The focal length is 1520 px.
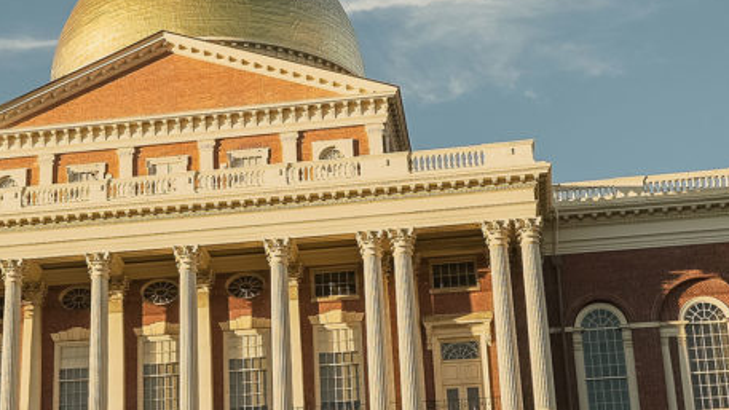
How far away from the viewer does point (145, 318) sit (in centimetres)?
4760

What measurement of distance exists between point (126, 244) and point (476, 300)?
10.8 m

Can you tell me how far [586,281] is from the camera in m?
47.8

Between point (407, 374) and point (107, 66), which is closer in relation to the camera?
point (407, 374)

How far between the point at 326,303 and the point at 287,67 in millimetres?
8426

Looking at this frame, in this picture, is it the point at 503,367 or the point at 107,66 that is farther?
the point at 107,66

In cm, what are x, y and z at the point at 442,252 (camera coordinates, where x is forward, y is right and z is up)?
(4729, 239, -148)

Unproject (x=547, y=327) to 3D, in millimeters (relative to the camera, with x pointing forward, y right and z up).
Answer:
(45617, 5391, -3639)

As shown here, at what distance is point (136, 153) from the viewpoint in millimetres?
50151

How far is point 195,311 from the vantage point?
44752 millimetres

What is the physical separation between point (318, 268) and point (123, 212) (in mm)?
6379

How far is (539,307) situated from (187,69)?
15244 millimetres

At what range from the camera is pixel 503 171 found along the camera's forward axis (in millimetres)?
44463

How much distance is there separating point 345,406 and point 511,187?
26.9 ft

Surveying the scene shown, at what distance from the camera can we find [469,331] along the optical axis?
153 feet

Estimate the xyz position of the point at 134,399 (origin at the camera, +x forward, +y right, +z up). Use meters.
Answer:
(46.54, -7.10, -6.03)

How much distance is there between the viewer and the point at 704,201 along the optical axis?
47.4 meters

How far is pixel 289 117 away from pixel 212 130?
2569 mm

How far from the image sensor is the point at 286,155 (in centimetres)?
4952

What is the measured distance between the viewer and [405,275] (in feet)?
146
